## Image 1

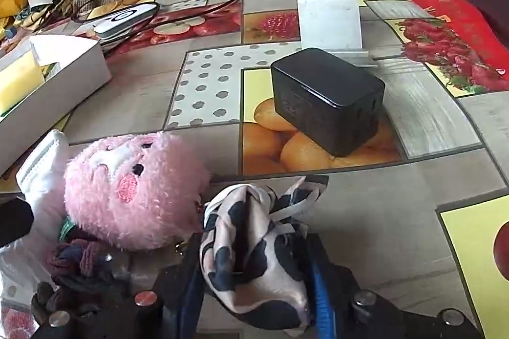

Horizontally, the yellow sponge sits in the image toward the left.
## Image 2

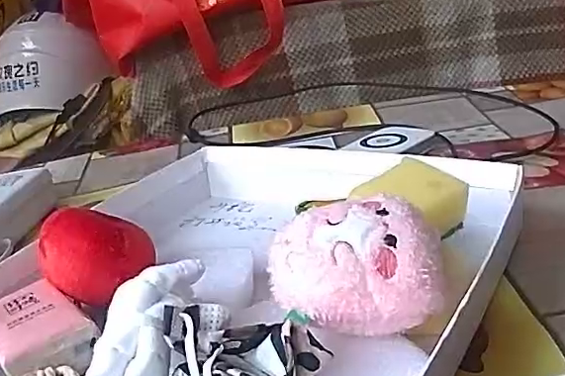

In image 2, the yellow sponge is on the right.
